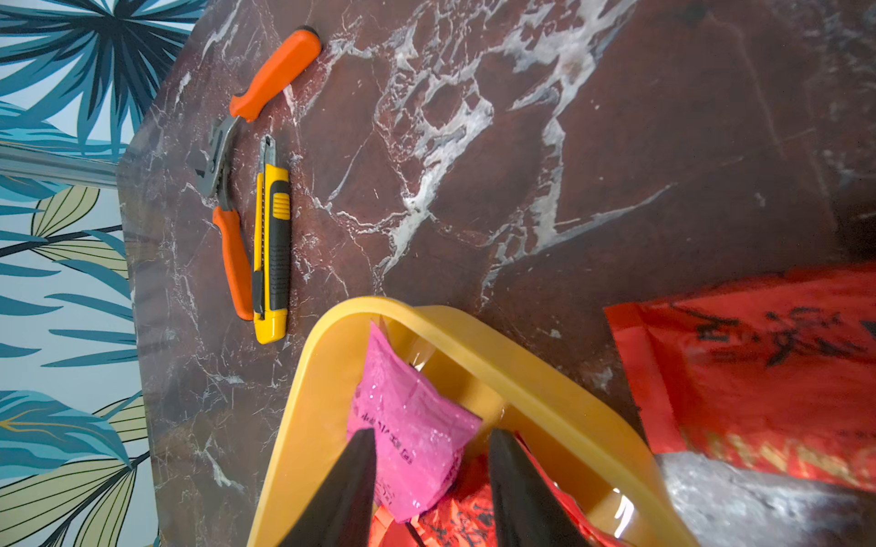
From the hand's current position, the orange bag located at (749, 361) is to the right.
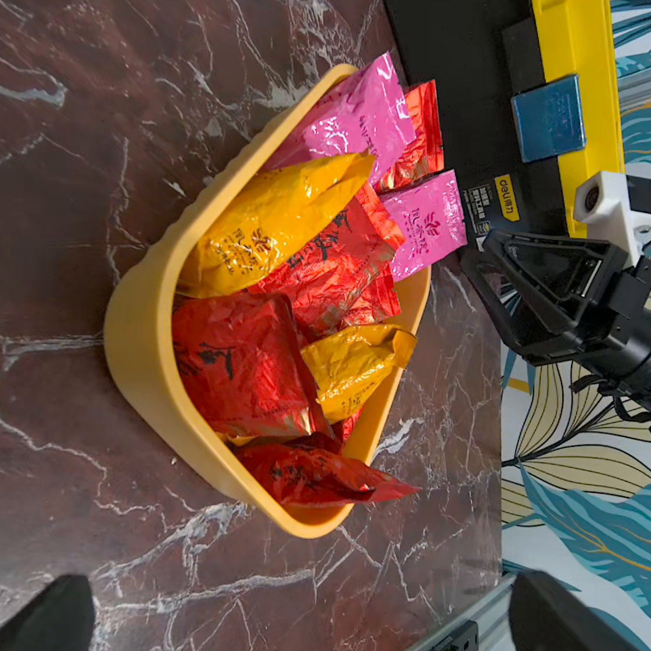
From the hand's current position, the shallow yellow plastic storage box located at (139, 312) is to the left.
